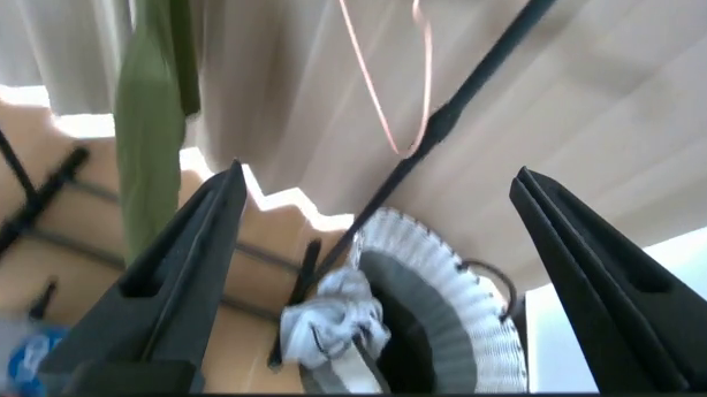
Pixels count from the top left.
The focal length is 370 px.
1. Which is the more faraway one, the surface at (250, 357) or the surface at (548, 127)?
surface at (250, 357)
2. How far off is the surface at (309, 35) from whoever took this picture? (Unit: centimetres) Just the number.
66.5
3. Where along the depth axis is the surface at (669, 16), counting from the camera? (Unit: centimetres) Just the number.
55.1
4. Give the depth of the surface at (369, 116) relative to the camera. (Unit: centimetres) Just the number.
81.1
5. From where this photo was taken, how far away is the surface at (656, 104)? (Unit: centimetres) Just the number.
68.1
